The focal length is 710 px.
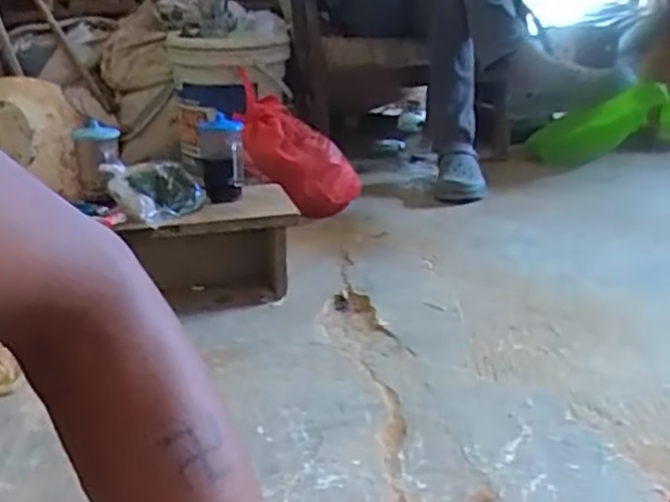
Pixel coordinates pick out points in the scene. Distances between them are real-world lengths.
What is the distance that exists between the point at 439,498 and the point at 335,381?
0.253 meters

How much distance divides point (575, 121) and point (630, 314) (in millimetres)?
724

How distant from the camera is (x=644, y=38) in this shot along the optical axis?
7.722 ft

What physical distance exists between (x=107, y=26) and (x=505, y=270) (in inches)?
55.11

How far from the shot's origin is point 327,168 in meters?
1.532

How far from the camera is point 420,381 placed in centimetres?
94.3

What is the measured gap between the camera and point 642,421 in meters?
0.846

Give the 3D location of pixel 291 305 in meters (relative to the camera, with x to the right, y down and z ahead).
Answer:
(-0.072, 0.091, 1.177)

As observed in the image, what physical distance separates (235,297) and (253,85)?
0.656 m

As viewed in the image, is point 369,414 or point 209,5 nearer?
point 369,414

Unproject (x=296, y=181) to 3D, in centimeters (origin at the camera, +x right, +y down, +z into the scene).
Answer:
(-8.3, -15.1, 153.9)

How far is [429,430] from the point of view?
85.5 centimetres

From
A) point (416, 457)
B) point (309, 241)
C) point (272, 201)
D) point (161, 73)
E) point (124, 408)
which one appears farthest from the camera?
point (161, 73)

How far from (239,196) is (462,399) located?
0.554 meters

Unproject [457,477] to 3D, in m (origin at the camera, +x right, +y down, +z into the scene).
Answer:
(0.130, 0.241, 0.772)

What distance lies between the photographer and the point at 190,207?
114.2 centimetres

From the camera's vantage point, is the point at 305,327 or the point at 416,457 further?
the point at 305,327

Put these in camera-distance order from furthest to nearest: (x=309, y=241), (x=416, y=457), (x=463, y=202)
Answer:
(x=463, y=202), (x=309, y=241), (x=416, y=457)

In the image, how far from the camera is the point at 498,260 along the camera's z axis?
4.255 ft

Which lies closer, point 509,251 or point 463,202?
point 509,251

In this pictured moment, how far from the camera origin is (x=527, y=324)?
1.090 metres

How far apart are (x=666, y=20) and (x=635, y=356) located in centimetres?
178.8

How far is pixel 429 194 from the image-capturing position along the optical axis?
5.689 feet
